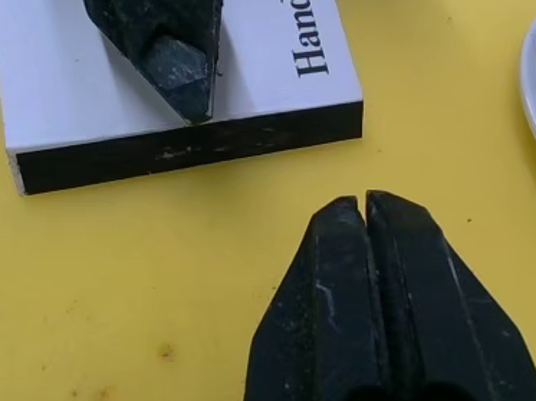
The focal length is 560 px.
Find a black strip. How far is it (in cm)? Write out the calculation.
Position in the image: (164, 151)
Edge pixels: (20, 174), (361, 120)
Span in pixels = sqrt((361 - 20)^2 + (174 - 120)^2) = 345 px
Real span: about 8.1 cm
Distance = focal length * real span / span in pixels = 560 * 8.1 / 345 = 13.1 cm
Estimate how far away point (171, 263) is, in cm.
12.2
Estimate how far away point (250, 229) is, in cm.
13.0
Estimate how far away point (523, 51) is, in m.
0.166
